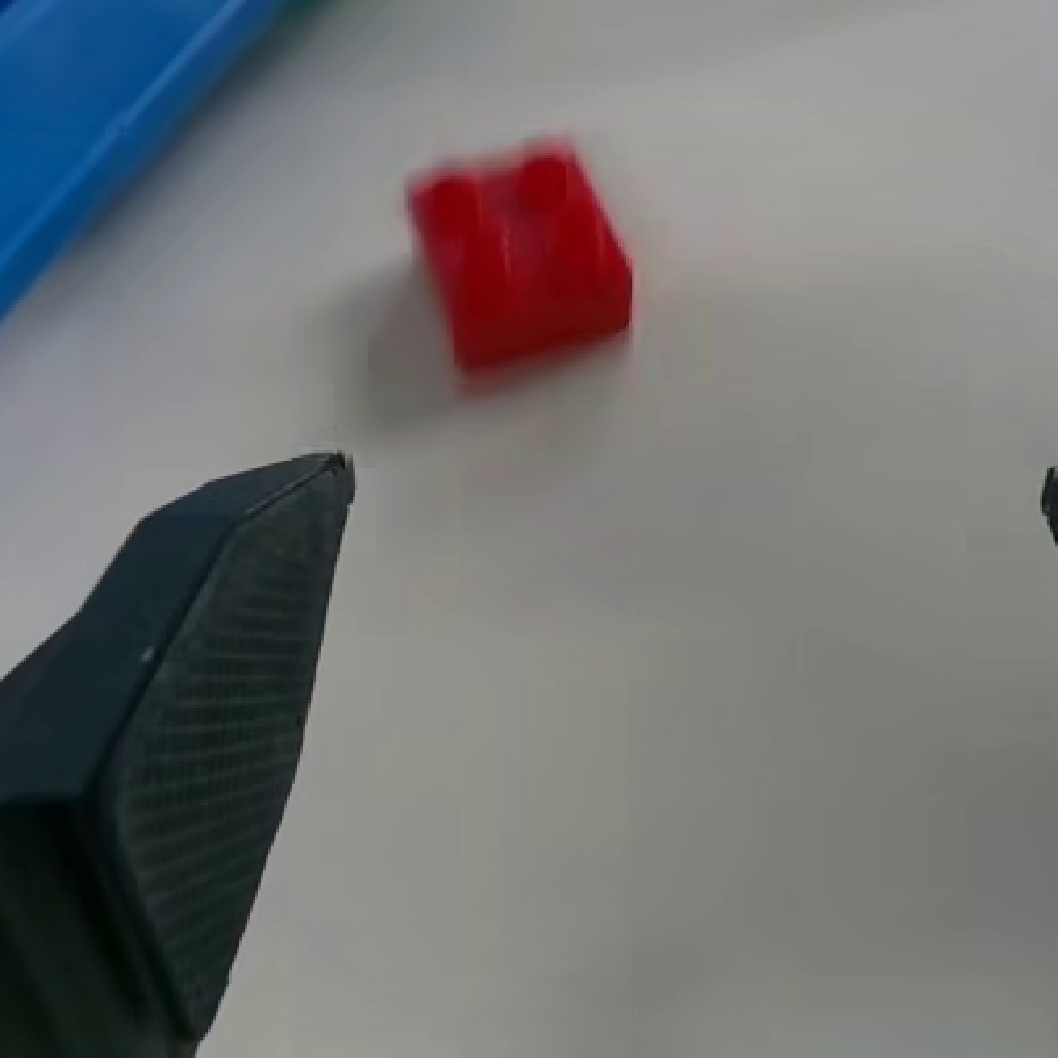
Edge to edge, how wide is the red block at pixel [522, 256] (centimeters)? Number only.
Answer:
3.3
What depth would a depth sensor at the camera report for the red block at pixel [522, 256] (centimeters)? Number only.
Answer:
18.0
